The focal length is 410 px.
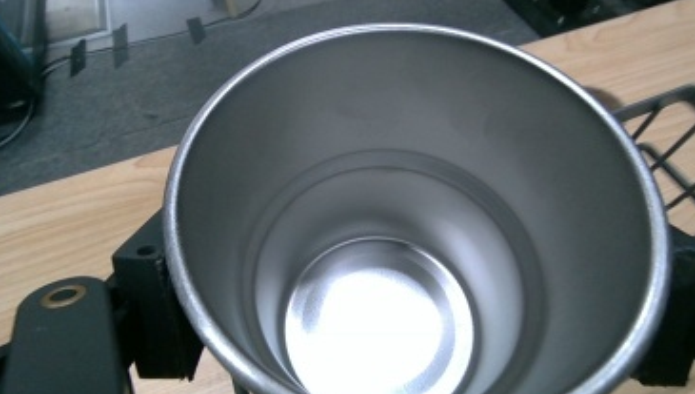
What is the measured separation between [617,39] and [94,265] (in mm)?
451

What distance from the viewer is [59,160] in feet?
3.687

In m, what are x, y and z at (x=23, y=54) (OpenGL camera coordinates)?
(-0.922, 0.407, -1.167)

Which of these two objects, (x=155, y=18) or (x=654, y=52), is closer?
(x=654, y=52)

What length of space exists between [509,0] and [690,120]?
4.167ft

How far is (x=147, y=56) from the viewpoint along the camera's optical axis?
1340 mm

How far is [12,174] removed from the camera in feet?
3.624

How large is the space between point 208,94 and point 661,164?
121.5 centimetres

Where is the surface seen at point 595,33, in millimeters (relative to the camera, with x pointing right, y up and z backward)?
(222, 147, -366)

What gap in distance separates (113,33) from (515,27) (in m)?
1.357

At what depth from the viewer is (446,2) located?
143.9 cm

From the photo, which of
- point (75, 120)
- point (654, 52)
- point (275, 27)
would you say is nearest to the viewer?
point (654, 52)

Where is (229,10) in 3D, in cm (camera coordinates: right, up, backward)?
(-41.6, 65.8, -144.6)

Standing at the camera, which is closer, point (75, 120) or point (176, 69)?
point (75, 120)

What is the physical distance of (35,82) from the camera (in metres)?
1.193

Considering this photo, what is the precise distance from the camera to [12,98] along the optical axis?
1.146 metres

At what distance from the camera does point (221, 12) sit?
1.446 m

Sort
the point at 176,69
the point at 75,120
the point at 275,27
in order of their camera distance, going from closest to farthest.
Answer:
the point at 75,120
the point at 176,69
the point at 275,27

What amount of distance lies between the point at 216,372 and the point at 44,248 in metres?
0.146

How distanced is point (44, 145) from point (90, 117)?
0.142m

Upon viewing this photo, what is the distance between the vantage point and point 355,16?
1413mm

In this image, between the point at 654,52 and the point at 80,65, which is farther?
the point at 80,65

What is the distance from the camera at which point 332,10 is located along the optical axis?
4.701 ft
